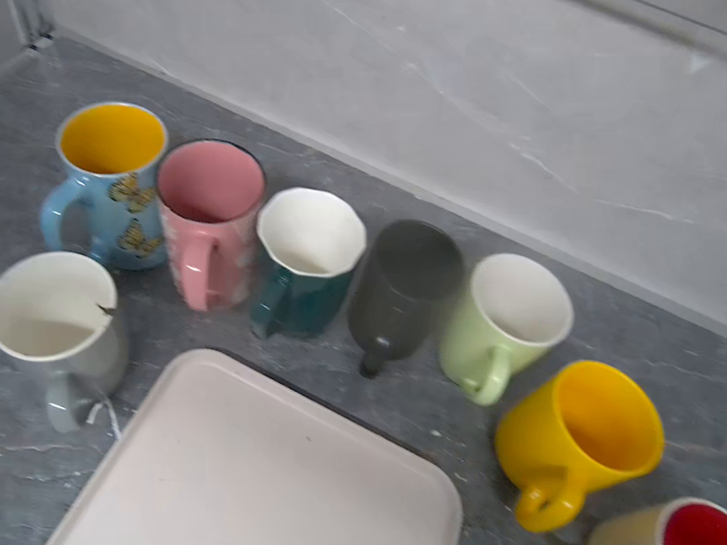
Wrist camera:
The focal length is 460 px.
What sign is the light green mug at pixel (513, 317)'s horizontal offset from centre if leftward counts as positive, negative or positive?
negative
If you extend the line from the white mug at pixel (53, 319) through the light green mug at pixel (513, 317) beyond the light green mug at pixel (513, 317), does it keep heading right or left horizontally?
right
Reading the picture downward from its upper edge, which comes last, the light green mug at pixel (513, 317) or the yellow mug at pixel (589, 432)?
the yellow mug
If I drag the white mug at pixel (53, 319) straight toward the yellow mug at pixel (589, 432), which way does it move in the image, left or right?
right
